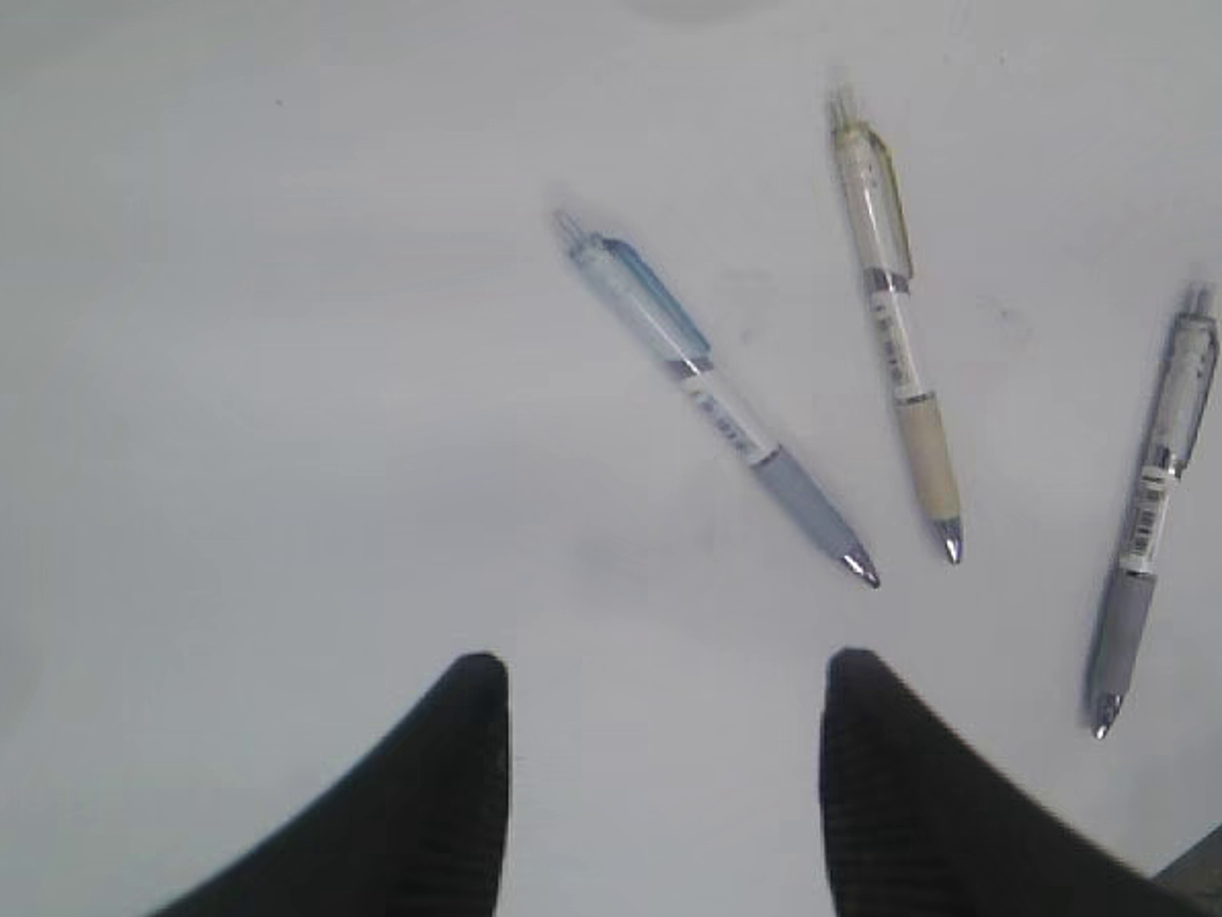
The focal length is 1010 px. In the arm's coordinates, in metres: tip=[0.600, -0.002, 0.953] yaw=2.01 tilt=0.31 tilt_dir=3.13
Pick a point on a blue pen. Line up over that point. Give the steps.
Blue pen: at (716, 405)
Going straight down, the gripper lands at: (576, 508)
Offset right in the image ~ 0.041 m
Offset up in the image ~ 0.031 m
Image right, in the arm's axes = (cos(yaw), sin(yaw)) = (cos(2.01), sin(2.01)) = (-0.425, 0.905)
Image up, in the arm's axes = (-sin(yaw), cos(yaw)) = (-0.905, -0.425)
Move = offset right * image right + offset up * image up = 0.041 * (-0.425, 0.905) + 0.031 * (-0.905, -0.425) = (-0.045, 0.024) m
Goal = tip + move = (0.600, -0.002) + (-0.045, 0.024) = (0.555, 0.022) m
Distance to move = sqrt((-0.045)**2 + 0.024**2) = 0.051 m
Already lined up (within 0.02 m)? 0.051 >= 0.02, so no
